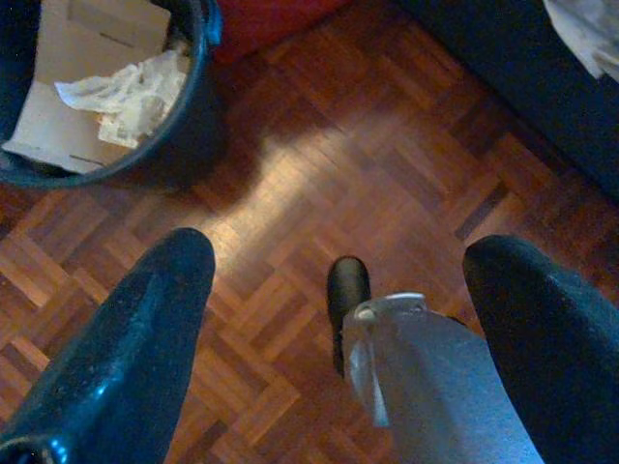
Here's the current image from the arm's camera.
Which is nearer to the camera, would you say: the parquet floor located at [368, 156] or the spot at pixel [562, 388]?
[A] the parquet floor located at [368, 156] [B] the spot at pixel [562, 388]
Answer:
B
Find the depth of the spot at pixel [74, 231].
[A] 33.4 centimeters [B] 65.7 centimeters
Answer:
B
Are the camera and the spot at pixel [22, 127] separated by more than 67 centimeters?
[A] No [B] Yes
Answer:
A
